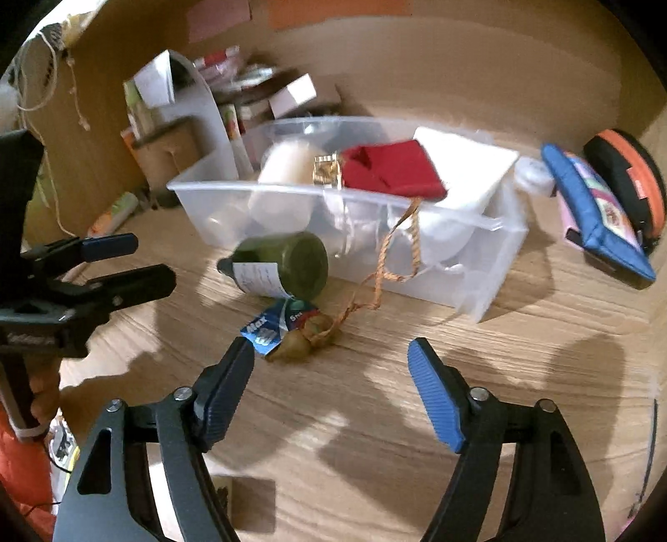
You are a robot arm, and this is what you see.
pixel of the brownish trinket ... (308,338)
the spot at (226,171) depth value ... 24.2 cm.
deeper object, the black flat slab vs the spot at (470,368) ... No black flat slab visible.
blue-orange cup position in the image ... Blue-orange cup not visible.
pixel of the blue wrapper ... (271,324)
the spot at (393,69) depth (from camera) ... 25.6 cm.
